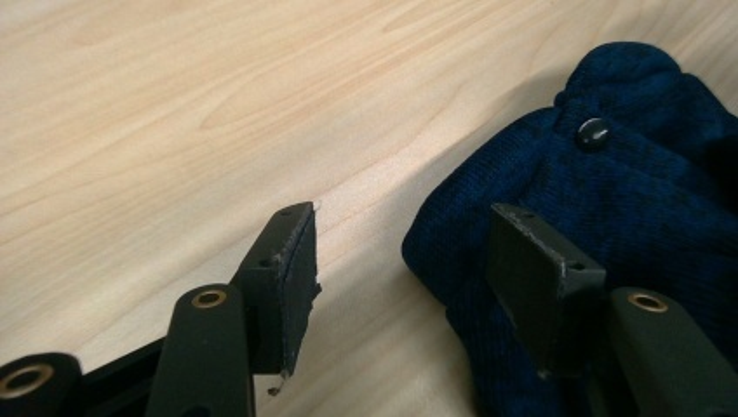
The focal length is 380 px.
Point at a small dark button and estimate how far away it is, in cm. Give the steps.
Location: (594, 131)
Endpoints: (580, 145), (605, 120)
Apparent size = √((605 − 580)² + (145 − 120)²) = 35 px
Actual size ≈ 1.3 cm
Distance = focal length × actual size ÷ apparent size = 380 × 1.3 ÷ 35 = 14.1 cm
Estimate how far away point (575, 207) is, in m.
0.125
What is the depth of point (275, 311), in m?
0.072
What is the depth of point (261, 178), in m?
0.146
